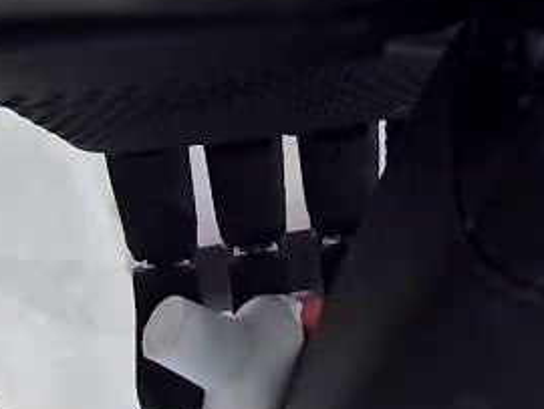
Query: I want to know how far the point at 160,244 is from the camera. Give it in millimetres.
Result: 138 millimetres.
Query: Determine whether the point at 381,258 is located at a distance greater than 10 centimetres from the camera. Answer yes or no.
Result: No.
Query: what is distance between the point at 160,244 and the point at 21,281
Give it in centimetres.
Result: 27.5 centimetres.
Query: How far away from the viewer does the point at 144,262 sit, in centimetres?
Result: 14.1 centimetres.
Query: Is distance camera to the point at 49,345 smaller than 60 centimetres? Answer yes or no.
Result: Yes.
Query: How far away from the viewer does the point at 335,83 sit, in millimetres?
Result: 79 millimetres.
